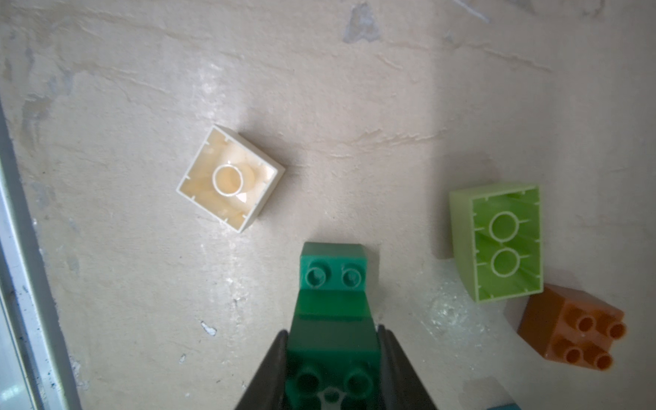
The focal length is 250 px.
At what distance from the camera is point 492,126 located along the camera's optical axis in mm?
118

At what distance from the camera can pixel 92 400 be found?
151 mm

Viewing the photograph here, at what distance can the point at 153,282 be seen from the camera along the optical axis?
0.136 metres

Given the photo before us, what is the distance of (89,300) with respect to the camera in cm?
13.9

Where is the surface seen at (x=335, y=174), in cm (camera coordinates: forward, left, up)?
(12.3, -0.4, 1.4)

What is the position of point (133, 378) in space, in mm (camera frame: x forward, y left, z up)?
(147, 114, -95)

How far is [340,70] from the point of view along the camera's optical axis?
0.380ft

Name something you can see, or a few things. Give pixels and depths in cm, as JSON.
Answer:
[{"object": "dark green lego", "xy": [333, 270], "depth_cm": 11.3}, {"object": "cream brick", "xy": [231, 178], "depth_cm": 10.8}]

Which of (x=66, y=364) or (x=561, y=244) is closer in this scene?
(x=561, y=244)

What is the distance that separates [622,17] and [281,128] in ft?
0.522

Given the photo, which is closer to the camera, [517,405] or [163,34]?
[163,34]

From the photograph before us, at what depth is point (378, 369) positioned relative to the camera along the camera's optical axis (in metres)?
0.081

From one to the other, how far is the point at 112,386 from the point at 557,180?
0.266m

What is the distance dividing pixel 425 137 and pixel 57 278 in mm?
205

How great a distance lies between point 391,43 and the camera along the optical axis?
0.114 metres

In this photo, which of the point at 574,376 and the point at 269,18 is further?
the point at 574,376

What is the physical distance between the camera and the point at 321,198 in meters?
0.125
